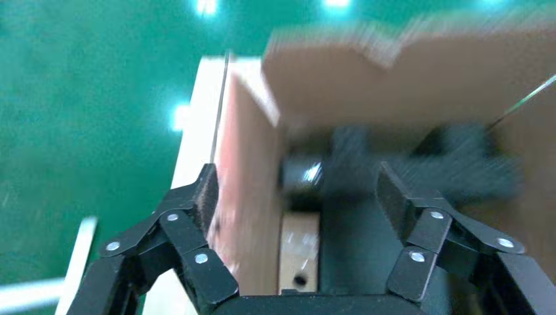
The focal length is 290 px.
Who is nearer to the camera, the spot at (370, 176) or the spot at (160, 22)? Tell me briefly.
That's the spot at (370, 176).

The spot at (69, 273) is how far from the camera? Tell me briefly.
Estimated at 43.9 cm.

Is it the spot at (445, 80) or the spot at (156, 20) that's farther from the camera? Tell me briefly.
That would be the spot at (156, 20).

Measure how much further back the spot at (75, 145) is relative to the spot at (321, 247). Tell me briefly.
Approximately 11.1 cm.

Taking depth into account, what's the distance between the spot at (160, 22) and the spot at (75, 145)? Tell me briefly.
Roughly 25.6 cm.

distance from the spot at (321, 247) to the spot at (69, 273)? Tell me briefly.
Best guess: 39.3 cm.

